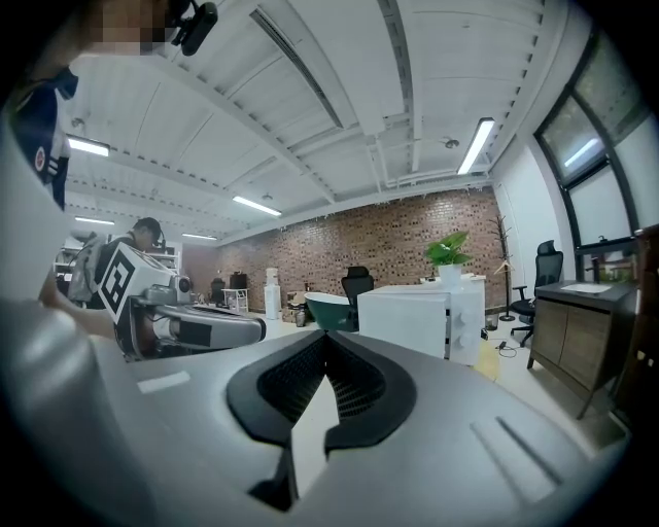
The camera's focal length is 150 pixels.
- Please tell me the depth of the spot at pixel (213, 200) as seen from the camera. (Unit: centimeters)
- 296.2 centimeters
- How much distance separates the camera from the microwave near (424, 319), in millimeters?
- 402 millimeters
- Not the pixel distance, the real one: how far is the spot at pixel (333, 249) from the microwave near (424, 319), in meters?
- 3.086 meters
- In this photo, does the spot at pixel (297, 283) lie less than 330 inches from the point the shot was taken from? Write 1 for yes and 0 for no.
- 1
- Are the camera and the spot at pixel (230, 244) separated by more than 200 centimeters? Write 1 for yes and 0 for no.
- 1
